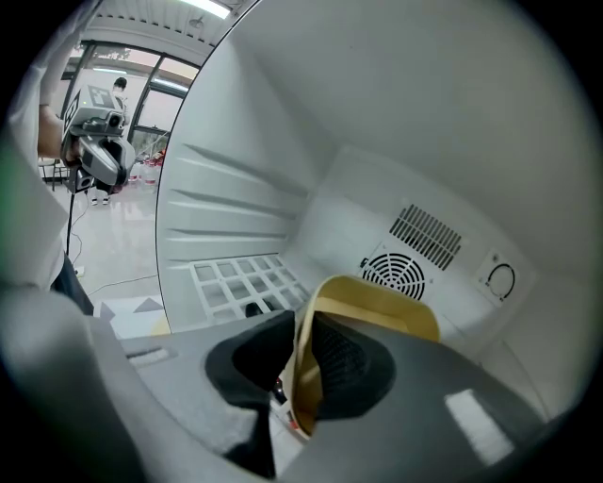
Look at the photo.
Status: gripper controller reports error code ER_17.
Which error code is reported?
The gripper controller reports error code ER_17.
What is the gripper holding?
A yellow container, by its edge
how far behind pixel (180, 165), depth-wise, is pixel (216, 261)? Use centimeters.
7.5
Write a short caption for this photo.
A gripper works inside a white, fridge-like compartment while another handheld device is visible in the room outside.
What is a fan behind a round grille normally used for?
Moving air
If I drew a straight line from pixel (392, 242) to the round fan grille near (395, 271), how long would it be? Use centimeters.
3.6
Work out how far the round fan grille near (395, 271) is from the camera's viewpoint. Use centimeters.
15.8
Pixel (244, 114) or pixel (306, 257), farther from camera?
pixel (306, 257)
